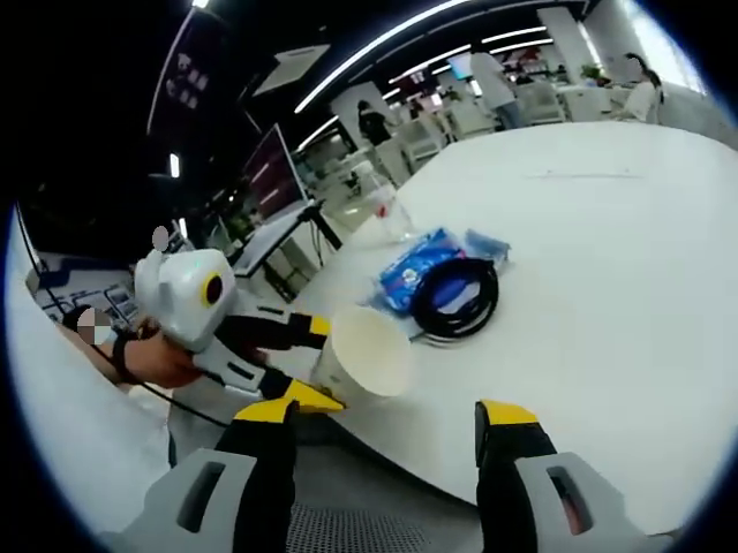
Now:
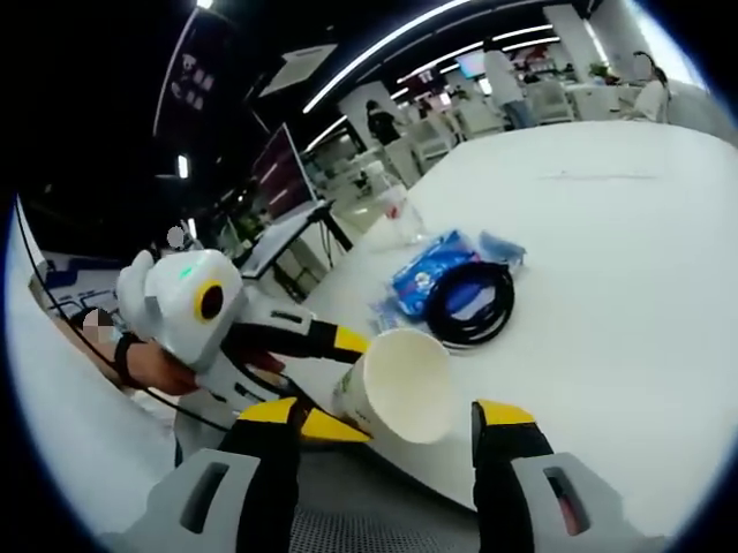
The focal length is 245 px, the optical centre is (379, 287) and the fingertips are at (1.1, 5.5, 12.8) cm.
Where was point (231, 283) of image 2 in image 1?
[227, 277]
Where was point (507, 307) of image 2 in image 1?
[492, 301]
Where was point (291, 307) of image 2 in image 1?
[280, 300]
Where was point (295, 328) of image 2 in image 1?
[279, 319]
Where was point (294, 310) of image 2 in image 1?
[278, 305]
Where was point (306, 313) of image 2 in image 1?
[286, 307]
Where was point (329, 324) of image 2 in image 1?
[306, 315]
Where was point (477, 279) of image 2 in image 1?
[463, 275]
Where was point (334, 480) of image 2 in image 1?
[332, 474]
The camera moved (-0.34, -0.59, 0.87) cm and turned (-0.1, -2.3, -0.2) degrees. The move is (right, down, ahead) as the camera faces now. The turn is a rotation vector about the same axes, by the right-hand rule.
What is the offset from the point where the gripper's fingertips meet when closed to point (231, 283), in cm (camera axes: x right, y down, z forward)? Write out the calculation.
In image 1: (227, 277)
Lens distortion: too large to triangulate
Estimated depth: about 14.0 cm
Right of the camera: about -9.8 cm
Down from the camera: about -0.2 cm
From the fingertips = (right, down, depth) - fingertips = (-9.8, -0.2, 14.0) - (1.1, 5.5, 12.8) = (-10.9, -5.7, 1.2) cm
Would closing now pinch that exact spot? no
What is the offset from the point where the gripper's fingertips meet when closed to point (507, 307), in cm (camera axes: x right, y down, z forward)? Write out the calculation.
In image 1: (492, 301)
Lens distortion: small
Corrected for the turn = (492, 301) rotated by (0.1, 2.3, 0.2) degrees = (504, 301)
Disparity in y = 301 - 307 = -6 px, too small to triangulate
Estimated depth: about 23.7 cm
Right of the camera: about 13.8 cm
Down from the camera: about 2.1 cm
From the fingertips = (right, down, depth) - fingertips = (13.8, 2.1, 23.7) - (1.1, 5.5, 12.8) = (12.7, -3.4, 10.9) cm
Would closing now pinch that exact spot? no
